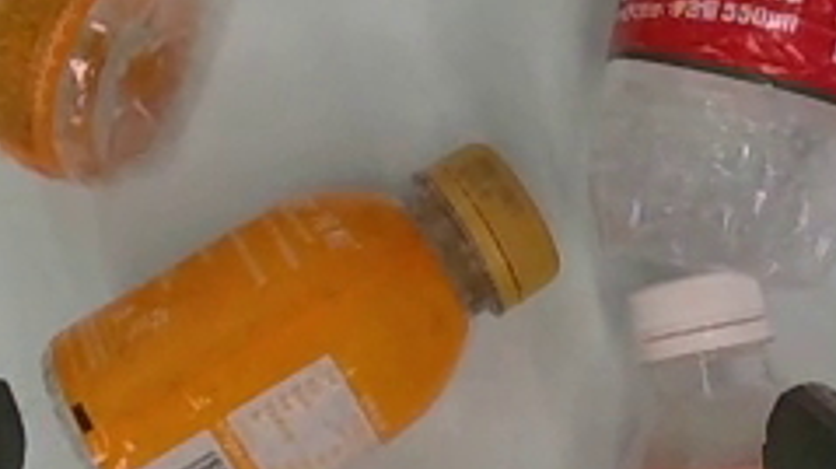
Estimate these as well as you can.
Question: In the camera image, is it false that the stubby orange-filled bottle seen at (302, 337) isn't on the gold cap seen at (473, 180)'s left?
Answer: Yes.

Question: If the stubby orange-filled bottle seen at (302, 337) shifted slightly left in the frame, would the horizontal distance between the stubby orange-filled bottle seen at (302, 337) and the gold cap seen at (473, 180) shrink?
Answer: No.

